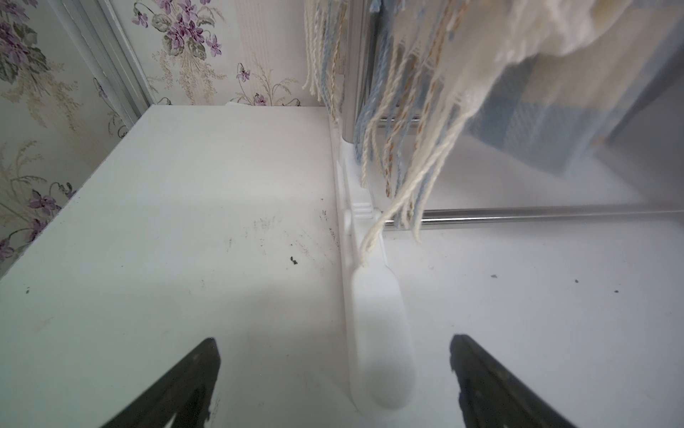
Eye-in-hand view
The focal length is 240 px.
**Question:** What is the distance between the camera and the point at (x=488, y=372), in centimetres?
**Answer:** 7.4 centimetres

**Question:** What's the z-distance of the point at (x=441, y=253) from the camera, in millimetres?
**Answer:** 217 millimetres

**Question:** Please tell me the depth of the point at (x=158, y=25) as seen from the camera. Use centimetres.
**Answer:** 33.8 centimetres

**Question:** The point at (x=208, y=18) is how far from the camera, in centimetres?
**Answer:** 33.7 centimetres

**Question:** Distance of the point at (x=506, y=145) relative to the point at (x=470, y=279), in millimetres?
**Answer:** 107 millimetres

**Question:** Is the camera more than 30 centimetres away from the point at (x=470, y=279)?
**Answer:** nope

